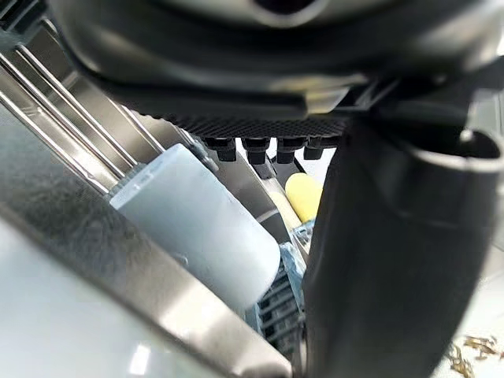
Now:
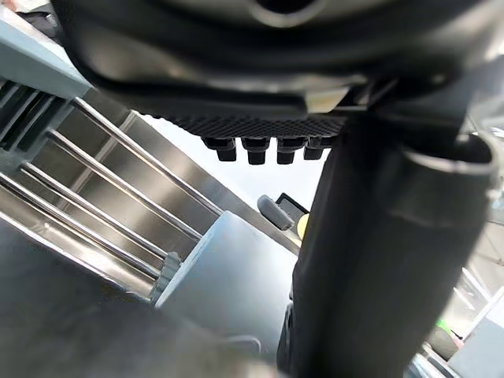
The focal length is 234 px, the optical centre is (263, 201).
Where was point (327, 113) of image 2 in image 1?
on the gripper
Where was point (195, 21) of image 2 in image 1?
on the gripper
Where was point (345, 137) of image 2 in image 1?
on the gripper
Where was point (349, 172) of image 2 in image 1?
on the gripper
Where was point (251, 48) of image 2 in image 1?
on the gripper
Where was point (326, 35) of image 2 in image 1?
on the gripper
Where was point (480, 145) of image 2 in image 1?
on the gripper
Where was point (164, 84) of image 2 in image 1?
on the gripper
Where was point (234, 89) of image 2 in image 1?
on the gripper
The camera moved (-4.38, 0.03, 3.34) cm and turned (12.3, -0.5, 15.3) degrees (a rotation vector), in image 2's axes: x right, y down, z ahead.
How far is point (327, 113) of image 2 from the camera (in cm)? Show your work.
Match in image 1: it moves with the camera, so can't triangulate
Estimated depth ~ 5.5 cm
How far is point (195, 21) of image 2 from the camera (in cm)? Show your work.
Match in image 1: it moves with the camera, so can't triangulate
Estimated depth ~ 4.0 cm
